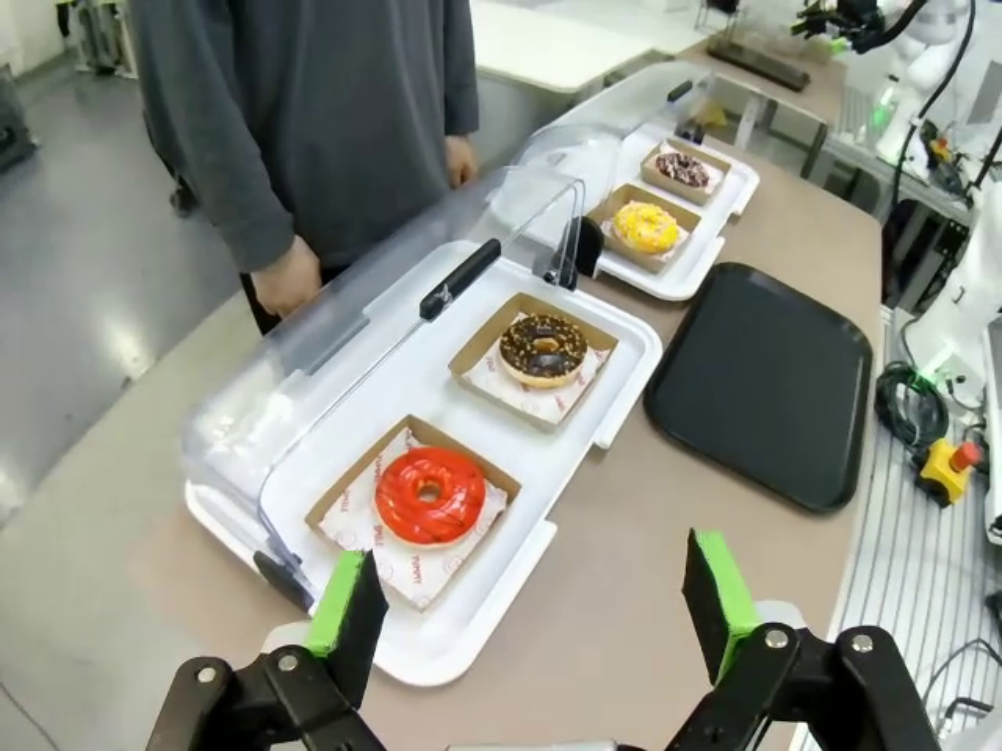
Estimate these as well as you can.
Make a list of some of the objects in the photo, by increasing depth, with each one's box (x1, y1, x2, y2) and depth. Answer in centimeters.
clear plastic cover: [182, 167, 582, 566]; 33.3 cm
white tray: [189, 243, 662, 685]; 42.1 cm
red frosted donut: [374, 447, 487, 544]; 49.7 cm
cardboard food tray: [305, 415, 521, 549]; 52.1 cm
chocolate donut: [499, 314, 587, 388]; 57.8 cm
cardboard food tray: [449, 293, 618, 432]; 60.4 cm
clear plastic cover: [515, 63, 714, 243]; 61.3 cm
black tray: [643, 263, 872, 513]; 63.5 cm
red emergency stop button: [949, 441, 982, 473]; 64.3 cm
white tray: [492, 127, 759, 300]; 71.8 cm
yellow frosted donut: [612, 202, 679, 255]; 73.7 cm
cardboard food tray: [587, 183, 701, 274]; 81.2 cm
chocolate donut: [656, 152, 709, 189]; 85.7 cm
cardboard food tray: [640, 138, 731, 207]; 86.1 cm
black tray: [706, 39, 811, 92]; 139.2 cm

